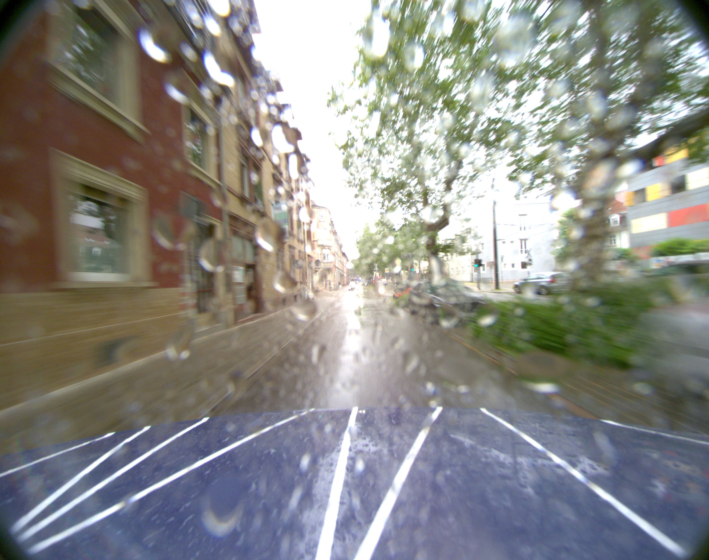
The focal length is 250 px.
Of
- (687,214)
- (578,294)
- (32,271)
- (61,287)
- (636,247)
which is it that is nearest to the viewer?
(32,271)

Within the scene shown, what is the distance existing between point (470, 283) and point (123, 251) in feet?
178

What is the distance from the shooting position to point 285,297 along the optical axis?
48.9 ft

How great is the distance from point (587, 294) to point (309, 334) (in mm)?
7109

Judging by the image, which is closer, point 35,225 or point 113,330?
point 35,225

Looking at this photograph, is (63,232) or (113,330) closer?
(63,232)

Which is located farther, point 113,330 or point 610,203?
point 610,203

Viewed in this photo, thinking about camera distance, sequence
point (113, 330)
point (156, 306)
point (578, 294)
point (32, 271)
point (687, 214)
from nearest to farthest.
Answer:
point (32, 271), point (113, 330), point (578, 294), point (156, 306), point (687, 214)

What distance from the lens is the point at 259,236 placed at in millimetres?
11176

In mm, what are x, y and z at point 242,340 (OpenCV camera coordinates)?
(-3339, 1682, 7339)

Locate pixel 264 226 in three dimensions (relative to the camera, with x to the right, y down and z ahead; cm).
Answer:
(-438, -270, 1197)

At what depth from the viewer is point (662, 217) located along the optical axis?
72.7 feet

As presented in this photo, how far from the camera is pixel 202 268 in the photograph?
7.41m

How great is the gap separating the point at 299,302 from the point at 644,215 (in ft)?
108

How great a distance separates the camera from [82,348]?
155 inches

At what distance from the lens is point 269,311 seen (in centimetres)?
1182

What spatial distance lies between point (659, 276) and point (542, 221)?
27.2 meters

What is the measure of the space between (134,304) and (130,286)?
36cm

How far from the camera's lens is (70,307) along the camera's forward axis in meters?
3.83

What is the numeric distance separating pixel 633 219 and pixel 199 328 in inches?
1462

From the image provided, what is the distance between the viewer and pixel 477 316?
23.7 feet

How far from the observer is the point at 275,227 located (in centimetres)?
1263

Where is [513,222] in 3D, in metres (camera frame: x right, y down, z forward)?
(26.79, -10.19, 42.27)
